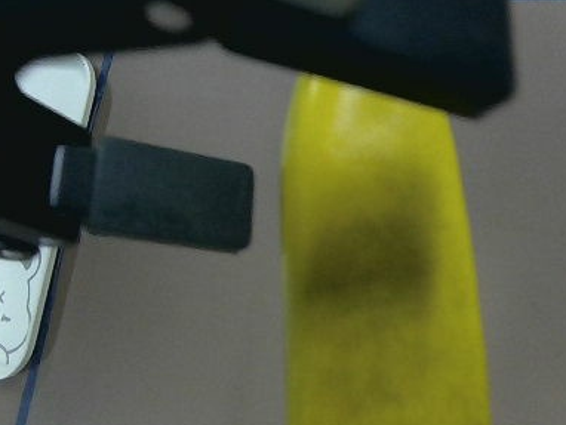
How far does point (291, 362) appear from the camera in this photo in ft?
0.43

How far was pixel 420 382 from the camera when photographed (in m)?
0.12

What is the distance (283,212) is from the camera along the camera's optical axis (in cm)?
13.9

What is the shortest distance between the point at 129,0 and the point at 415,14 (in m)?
0.04

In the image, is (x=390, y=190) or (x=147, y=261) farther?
(x=147, y=261)

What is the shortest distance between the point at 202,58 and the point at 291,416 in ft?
1.35

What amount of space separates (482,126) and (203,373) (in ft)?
0.79

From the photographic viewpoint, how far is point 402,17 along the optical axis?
0.10 metres

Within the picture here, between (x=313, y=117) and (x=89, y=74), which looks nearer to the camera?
(x=313, y=117)

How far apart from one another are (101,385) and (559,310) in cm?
31.9

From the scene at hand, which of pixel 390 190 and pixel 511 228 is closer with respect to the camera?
pixel 390 190

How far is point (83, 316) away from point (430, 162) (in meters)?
0.43

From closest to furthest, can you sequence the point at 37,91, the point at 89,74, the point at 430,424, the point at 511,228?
the point at 430,424 → the point at 511,228 → the point at 89,74 → the point at 37,91

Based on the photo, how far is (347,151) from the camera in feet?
0.43

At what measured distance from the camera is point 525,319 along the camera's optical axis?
0.37m

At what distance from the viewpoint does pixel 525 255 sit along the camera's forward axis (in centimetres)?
37.4

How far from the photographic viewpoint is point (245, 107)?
0.48 meters

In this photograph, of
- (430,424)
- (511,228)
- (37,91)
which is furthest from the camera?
(37,91)

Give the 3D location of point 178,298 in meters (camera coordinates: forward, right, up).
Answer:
(0.481, -0.072, -0.060)

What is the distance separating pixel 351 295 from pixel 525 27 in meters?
0.32

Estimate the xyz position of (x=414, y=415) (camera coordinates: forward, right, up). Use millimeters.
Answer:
(123, 24, -37)

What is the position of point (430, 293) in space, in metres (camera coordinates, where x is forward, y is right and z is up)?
(0.127, 0.028, -0.015)

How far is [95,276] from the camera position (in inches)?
20.51
